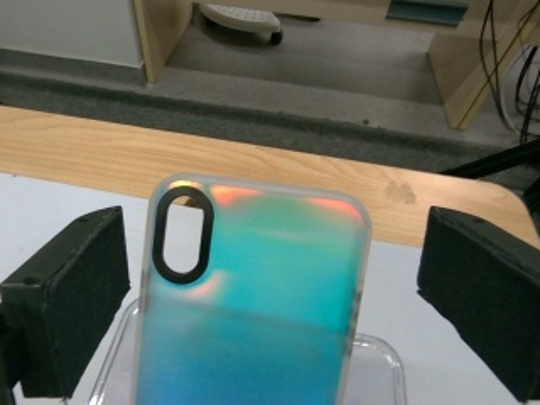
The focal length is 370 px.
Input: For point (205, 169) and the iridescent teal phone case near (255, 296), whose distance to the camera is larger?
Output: Point (205, 169)
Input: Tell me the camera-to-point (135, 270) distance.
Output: 0.218 meters
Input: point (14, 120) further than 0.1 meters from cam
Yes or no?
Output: Yes
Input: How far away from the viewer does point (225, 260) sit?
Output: 0.118 meters
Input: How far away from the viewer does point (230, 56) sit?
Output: 1.580 meters
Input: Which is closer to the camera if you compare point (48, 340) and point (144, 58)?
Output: Point (48, 340)
